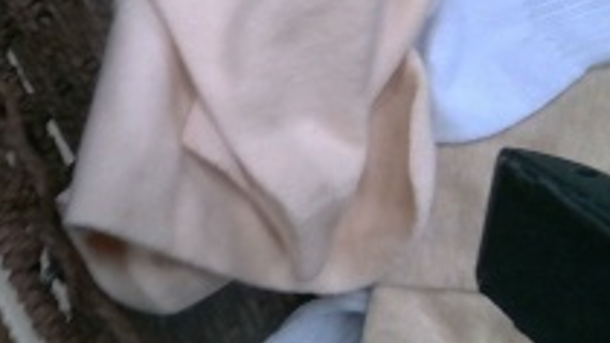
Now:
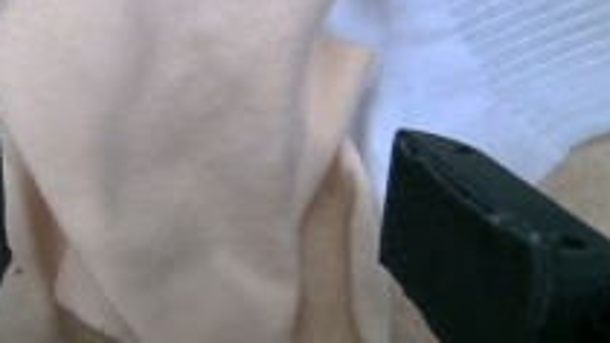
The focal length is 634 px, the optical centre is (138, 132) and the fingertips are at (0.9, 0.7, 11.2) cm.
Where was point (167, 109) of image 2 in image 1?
[284, 2]
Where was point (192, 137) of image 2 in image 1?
[299, 28]
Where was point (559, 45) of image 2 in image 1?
out of view
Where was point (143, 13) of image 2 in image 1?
out of view
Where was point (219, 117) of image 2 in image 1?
[322, 13]
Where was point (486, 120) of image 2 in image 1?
[524, 45]
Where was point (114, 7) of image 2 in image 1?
out of view
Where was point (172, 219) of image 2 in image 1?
[279, 86]
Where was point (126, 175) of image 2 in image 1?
[248, 51]
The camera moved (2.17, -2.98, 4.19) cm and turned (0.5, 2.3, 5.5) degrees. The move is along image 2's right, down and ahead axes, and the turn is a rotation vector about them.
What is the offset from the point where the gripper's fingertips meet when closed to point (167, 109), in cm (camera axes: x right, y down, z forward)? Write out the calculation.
Same point in image 1: (284, 2)
Lens distortion: small
With the camera's turn undone = (284, 2) rotated by (-0.5, -2.3, -5.5) degrees = (245, -3)
Parallax in y = -3 − 109 = -112 px
Pixels from centre = -3 − 132 = -135 px
Depth = (focal length × move down − pixels from centre × move ahead) / parallax = (634 × (-2.98) − (-135) × 4.19) / (-112) = (-1889.32 − (-565.65)) / (-112) = -1323.67 / (-112) = 11.8 cm
Right of the camera = (x − centre x) × depth / focal length = (167 − 138) × 11.8 / 634 = 0.5 cm
Down from the camera = (y − centre y) × depth / focal length = (109 − 132) × 11.8 / 634 = -0.4 cm
Offset = (right, down, depth) − fingertips = (0.5, -0.4, 11.8) − (0.9, 0.7, 11.2) = (-0.4, -1.1, 0.6) cm
Is that point where the fingertips would close? maybe
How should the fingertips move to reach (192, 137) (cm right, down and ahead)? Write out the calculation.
Same point in image 1: (299, 28)
Lens distortion: small
With the camera's turn undone = (299, 28) rotated by (-0.5, -2.3, -5.5) degrees = (262, 21)
Parallax in y = 21 − 137 = -116 px
Pixels from centre = 21 − 132 = -111 px
Depth = (focal length × move down − pixels from centre × move ahead) / parallax = (634 × (-2.98) − (-111) × 4.19) / (-116) = (-1889.32 − (-465.09)) / (-116) = -1424.23 / (-116) = 12.3 cm
Right of the camera = (x − centre x) × depth / focal length = (192 − 138) × 12.3 / 634 = 1.0 cm
Down from the camera = (y − centre y) × depth / focal length = (137 − 132) × 12.3 / 634 = 0.1 cm
Offset = (right, down, depth) − fingertips = (1.0, 0.1, 12.3) − (0.9, 0.7, 11.2) = (0.1, -0.6, 1.1) cm
Is that point where the fingertips would close? maybe
